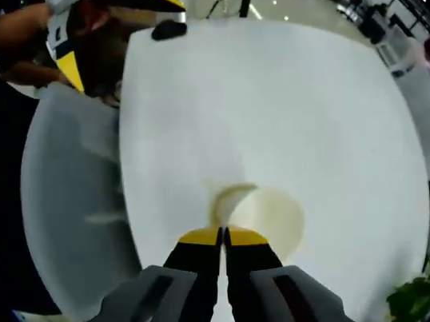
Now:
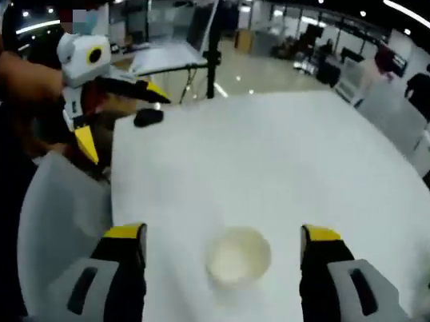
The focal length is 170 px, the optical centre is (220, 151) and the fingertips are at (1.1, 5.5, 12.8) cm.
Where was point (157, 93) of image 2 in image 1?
[169, 1]
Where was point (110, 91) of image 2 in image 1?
[111, 4]
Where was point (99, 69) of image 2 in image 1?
out of view
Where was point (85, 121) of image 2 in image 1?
[71, 46]
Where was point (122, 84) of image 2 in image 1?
out of view
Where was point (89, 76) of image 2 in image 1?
out of view
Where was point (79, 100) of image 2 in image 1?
[65, 24]
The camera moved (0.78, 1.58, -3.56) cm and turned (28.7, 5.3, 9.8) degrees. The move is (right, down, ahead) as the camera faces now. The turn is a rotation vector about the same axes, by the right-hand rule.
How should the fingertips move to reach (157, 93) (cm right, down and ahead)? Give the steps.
Same point in image 1: (169, 1)
Lens distortion: too large to triangulate
Depth by eye: about 24.8 cm
Right of the camera: about -10.2 cm
Down from the camera: about -9.5 cm
Offset = (right, down, depth) - fingertips = (-10.2, -9.5, 24.8) - (1.1, 5.5, 12.8) = (-11.3, -15.0, 12.0) cm
Between the fingers? no
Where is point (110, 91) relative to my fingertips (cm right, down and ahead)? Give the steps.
Same point in image 1: (111, 4)
Lens distortion: too large to triangulate
Depth by eye: about 22.2 cm
Right of the camera: about -17.9 cm
Down from the camera: about -9.9 cm
Offset = (right, down, depth) - fingertips = (-17.9, -9.9, 22.2) - (1.1, 5.5, 12.8) = (-19.0, -15.4, 9.4) cm
Between the fingers? no
